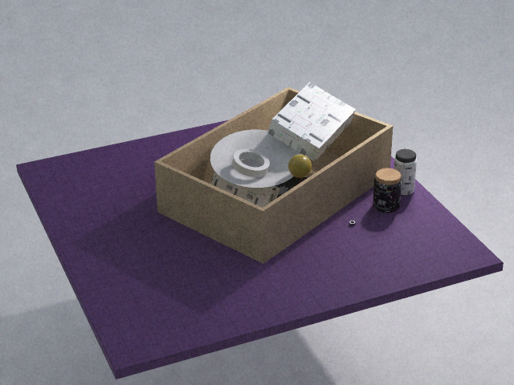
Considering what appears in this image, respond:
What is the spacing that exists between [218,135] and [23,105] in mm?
2238

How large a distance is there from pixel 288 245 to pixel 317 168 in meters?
0.423

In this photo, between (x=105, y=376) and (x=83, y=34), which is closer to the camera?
(x=105, y=376)

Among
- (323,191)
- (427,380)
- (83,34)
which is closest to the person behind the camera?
(323,191)

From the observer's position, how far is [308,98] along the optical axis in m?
3.338

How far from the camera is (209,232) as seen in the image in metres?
3.123

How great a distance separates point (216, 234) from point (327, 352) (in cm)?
87.1

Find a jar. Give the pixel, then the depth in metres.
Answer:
(406,170), 3.254 metres

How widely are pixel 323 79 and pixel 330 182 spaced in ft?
7.963

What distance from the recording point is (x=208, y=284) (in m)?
2.948

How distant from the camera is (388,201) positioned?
10.506ft

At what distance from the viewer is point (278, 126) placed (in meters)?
3.246

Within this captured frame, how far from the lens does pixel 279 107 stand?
3.516 meters

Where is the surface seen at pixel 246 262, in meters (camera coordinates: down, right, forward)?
(0.190, -0.027, 3.029)

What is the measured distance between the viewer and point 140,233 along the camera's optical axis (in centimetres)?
315.4

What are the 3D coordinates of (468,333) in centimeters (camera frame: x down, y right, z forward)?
(48.6, 73.0, 386.0)

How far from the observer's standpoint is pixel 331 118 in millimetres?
3301
